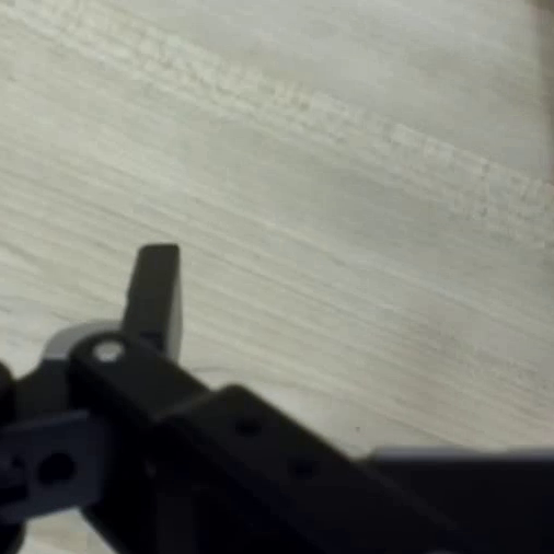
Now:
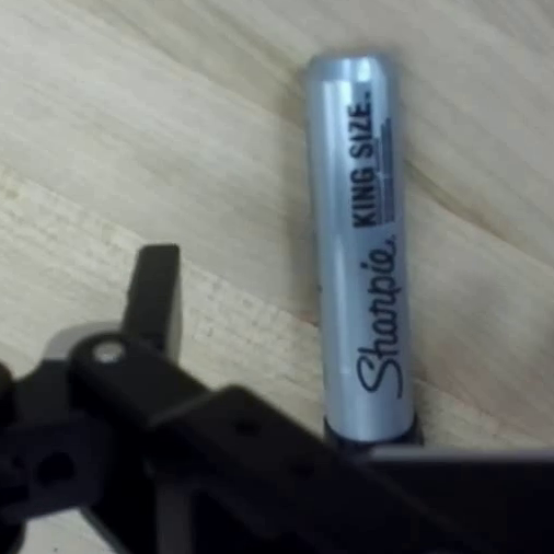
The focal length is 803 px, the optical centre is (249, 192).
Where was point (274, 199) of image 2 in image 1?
[533, 81]
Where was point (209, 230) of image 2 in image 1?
[478, 117]
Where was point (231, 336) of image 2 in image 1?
[503, 213]
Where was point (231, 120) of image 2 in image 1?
[491, 15]
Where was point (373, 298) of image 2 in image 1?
out of view
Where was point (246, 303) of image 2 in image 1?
[515, 180]
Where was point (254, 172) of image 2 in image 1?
[514, 59]
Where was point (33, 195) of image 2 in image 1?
[322, 105]
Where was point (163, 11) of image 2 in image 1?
out of view
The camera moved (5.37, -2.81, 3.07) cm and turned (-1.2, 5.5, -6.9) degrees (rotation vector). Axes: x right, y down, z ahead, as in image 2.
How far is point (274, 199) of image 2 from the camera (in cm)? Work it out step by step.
Match in image 1: (533, 81)
Lens distortion: small
With the camera's turn undone = (533, 81) rotated by (1.2, -5.5, 6.9) degrees = (461, 97)
Shift in x = 461 - 274 = 187 px
Pixels from centre = 461 - 249 = 212 px
Depth = (focal length × move right - pixels from centre × move ahead) / shift = (803 × 5.37 - 212 × 3.07) / 187 = (4312.11 - 650.84) / 187 = 3661.27 / 187 = 19.6 cm
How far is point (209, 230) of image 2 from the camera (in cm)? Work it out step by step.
Match in image 1: (478, 117)
Lens distortion: small
With the camera's turn undone = (478, 117) rotated by (1.2, -5.5, 6.9) degrees = (405, 125)
Shift in x = 405 - 209 = 196 px
Pixels from centre = 405 - 249 = 156 px
Depth = (focal length × move right - pixels from centre × move ahead) / shift = (803 × 5.37 - 156 × 3.07) / 196 = (4312.11 - 478.92) / 196 = 3833.19 / 196 = 19.6 cm
